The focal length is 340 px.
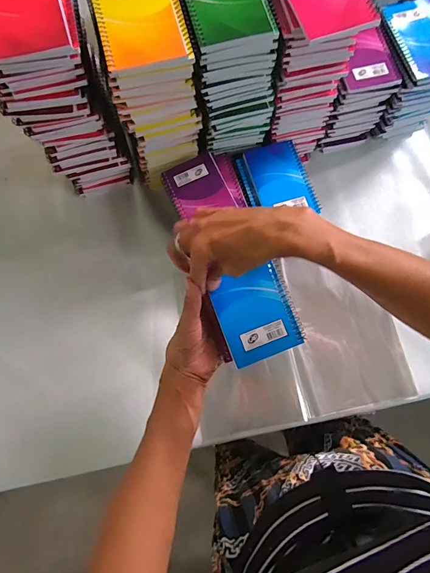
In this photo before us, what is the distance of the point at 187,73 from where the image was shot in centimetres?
36.6

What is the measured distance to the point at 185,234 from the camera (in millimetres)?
335

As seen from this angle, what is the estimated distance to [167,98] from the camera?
401 mm

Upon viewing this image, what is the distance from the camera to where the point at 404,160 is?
61.8cm

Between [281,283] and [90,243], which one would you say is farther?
[90,243]

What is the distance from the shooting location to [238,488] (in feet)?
1.748

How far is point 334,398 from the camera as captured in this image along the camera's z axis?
1.716ft

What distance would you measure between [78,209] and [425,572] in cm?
61.7

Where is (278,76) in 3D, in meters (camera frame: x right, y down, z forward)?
(0.081, -0.267, 0.420)

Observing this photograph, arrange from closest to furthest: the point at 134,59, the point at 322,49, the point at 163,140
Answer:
1. the point at 134,59
2. the point at 322,49
3. the point at 163,140

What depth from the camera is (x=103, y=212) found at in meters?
0.600

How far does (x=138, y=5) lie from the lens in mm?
354

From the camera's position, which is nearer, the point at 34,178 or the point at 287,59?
the point at 287,59

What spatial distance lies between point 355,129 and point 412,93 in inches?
3.77

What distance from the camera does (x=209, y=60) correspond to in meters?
0.368

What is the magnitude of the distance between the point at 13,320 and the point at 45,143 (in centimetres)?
27.5

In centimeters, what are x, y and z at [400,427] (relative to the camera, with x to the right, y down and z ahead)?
(72.0, 54.5, 133.6)

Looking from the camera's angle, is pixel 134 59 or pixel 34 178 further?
pixel 34 178

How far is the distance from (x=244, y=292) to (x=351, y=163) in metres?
0.394

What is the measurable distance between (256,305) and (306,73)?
12.18 inches

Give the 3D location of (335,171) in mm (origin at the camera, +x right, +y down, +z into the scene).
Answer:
(220, -209, 609)

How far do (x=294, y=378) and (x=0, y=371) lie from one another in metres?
0.442

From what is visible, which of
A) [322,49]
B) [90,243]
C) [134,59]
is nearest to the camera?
[134,59]
